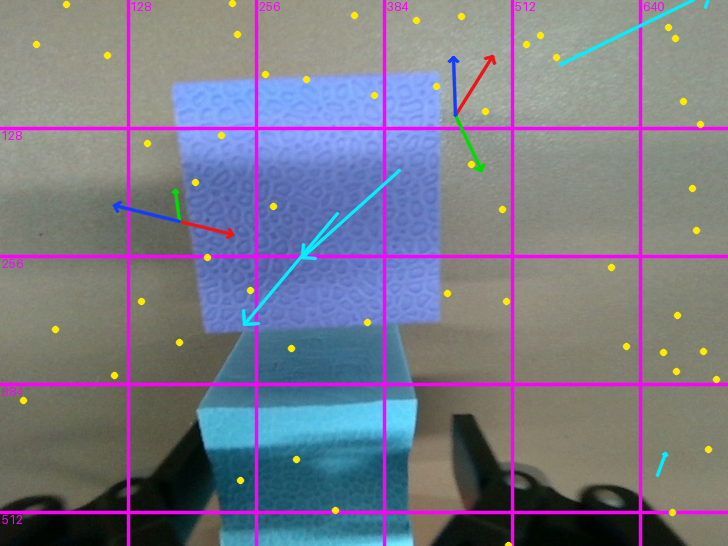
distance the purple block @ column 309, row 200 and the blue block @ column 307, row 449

Roughly 0.065m in a straight line.

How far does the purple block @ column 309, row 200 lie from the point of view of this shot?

Its depth is about 0.095m.

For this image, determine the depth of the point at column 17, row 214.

It's 0.158m away.

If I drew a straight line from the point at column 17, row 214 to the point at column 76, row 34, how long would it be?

Somewhere around 0.067m.

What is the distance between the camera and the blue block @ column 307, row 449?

The camera is 0.115m from the blue block @ column 307, row 449.

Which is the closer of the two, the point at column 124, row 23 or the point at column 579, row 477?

The point at column 124, row 23, by the look of it.

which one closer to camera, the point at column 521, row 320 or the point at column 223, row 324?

The point at column 223, row 324, I think.

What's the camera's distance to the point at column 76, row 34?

It's roughly 0.143m from the lens.

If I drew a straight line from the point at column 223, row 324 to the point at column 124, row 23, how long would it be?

Roughly 0.112m.

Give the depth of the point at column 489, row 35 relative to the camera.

I'd estimate 0.146m.

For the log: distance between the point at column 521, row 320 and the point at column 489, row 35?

Around 0.103m, point to point.

